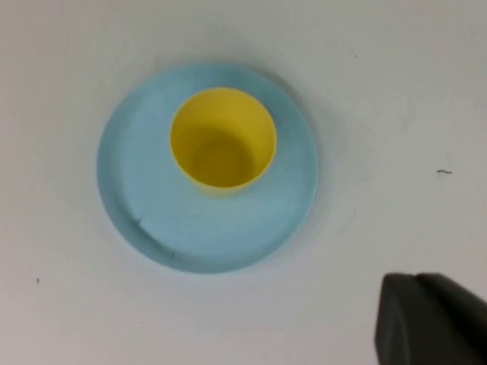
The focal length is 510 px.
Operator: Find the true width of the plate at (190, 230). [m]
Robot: 0.194 meters.
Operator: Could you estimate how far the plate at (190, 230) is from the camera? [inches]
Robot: 17.1 inches.
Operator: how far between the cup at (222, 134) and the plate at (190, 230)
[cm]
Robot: 8.9 centimeters.
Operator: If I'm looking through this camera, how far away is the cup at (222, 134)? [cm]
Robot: 44.6 centimeters.
